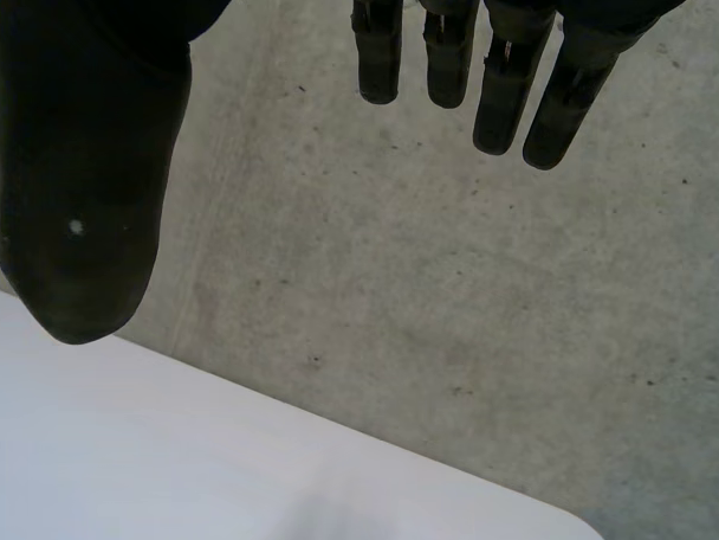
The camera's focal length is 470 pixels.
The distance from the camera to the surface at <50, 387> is 54.4 cm.
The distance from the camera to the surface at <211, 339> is 68.2 cm.
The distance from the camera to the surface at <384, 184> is 62.3 cm.
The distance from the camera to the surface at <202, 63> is 63.3 cm.
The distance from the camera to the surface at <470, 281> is 62.5 cm.
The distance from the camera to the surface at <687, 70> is 56.4 cm.
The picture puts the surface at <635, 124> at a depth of 57.8 cm.
